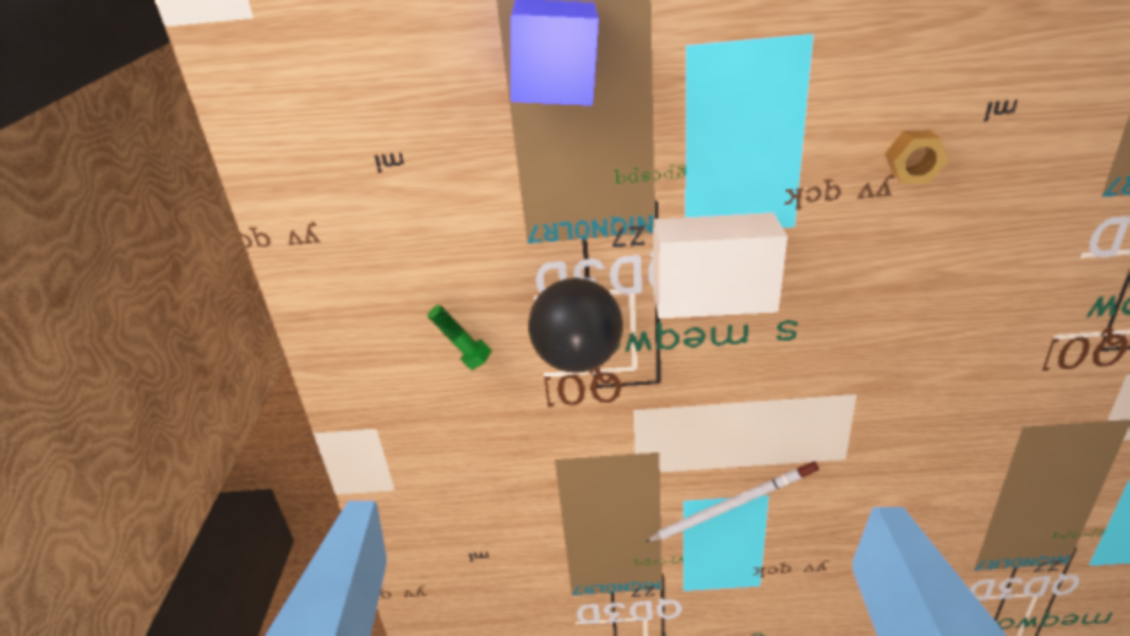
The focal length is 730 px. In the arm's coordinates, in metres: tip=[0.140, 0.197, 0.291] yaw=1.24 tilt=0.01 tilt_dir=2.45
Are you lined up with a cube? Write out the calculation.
Cube: pixel (553, 52)
Where the gripper would land: (575, 47)
Error right in the image ~ -0.010 m
Error up in the image ~ -0.002 m
Image right, in the arm's axes = (cos(yaw), sin(yaw)) = (cos(1.24), sin(1.24)) = (0.325, 0.946)
Image up, in the arm's axes = (-sin(yaw), cos(yaw)) = (-0.946, 0.325)
Move = error right * image right + error up * image up = -0.010 * (0.325, 0.946) + (-0.002) * (-0.946, 0.325) = (-0.001, -0.010) m
Target = tip + move = (0.140, 0.197) + (-0.001, -0.010) = (0.139, 0.187) m
Length of the move = sqrt((-0.001)**2 + (-0.010)**2) = 0.010 m
Lined up (within 0.02 m)? 0.010 < 0.02, so yes
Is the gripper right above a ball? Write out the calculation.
Ball: pixel (574, 325)
Where the gripper would land: (575, 47)
Error right in the image ~ 0.004 m
Error up in the image ~ -0.146 m
Image right, in the arm's axes = (cos(yaw), sin(yaw)) = (cos(1.24), sin(1.24)) = (0.325, 0.946)
Image up, in the arm's axes = (-sin(yaw), cos(yaw)) = (-0.946, 0.325)
Move = error right * image right + error up * image up = 0.004 * (0.325, 0.946) + (-0.146) * (-0.946, 0.325) = (0.139, -0.044) m
Target = tip + move = (0.140, 0.197) + (0.139, -0.044) = (0.279, 0.153) m
Length of the move = sqrt(0.139**2 + (-0.044)**2) = 0.146 m
Lined up (within 0.02 m)? 0.146 >= 0.02, so no
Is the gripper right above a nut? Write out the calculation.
Nut: pixel (926, 165)
Where the gripper would land: (575, 47)
Error right in the image ~ 0.196 m
Error up in the image ~ -0.067 m
Image right, in the arm's axes = (cos(yaw), sin(yaw)) = (cos(1.24), sin(1.24)) = (0.325, 0.946)
Image up, in the arm's axes = (-sin(yaw), cos(yaw)) = (-0.946, 0.325)
Move = error right * image right + error up * image up = 0.196 * (0.325, 0.946) + (-0.067) * (-0.946, 0.325) = (0.127, 0.164) m
Target = tip + move = (0.140, 0.197) + (0.127, 0.164) = (0.267, 0.361) m
Length of the move = sqrt(0.127**2 + 0.164**2) = 0.207 m
Lined up (within 0.02 m)? 0.207 >= 0.02, so no
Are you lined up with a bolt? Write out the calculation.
Bolt: pixel (459, 338)
Where the gripper would land: (575, 47)
Error right in the image ~ -0.066 m
Error up in the image ~ -0.181 m
Image right, in the arm's axes = (cos(yaw), sin(yaw)) = (cos(1.24), sin(1.24)) = (0.325, 0.946)
Image up, in the arm's axes = (-sin(yaw), cos(yaw)) = (-0.946, 0.325)
Move = error right * image right + error up * image up = -0.066 * (0.325, 0.946) + (-0.181) * (-0.946, 0.325) = (0.150, -0.121) m
Target = tip + move = (0.140, 0.197) + (0.150, -0.121) = (0.290, 0.076) m
Length of the move = sqrt(0.150**2 + (-0.121)**2) = 0.193 m
Lined up (within 0.02 m)? 0.193 >= 0.02, so no
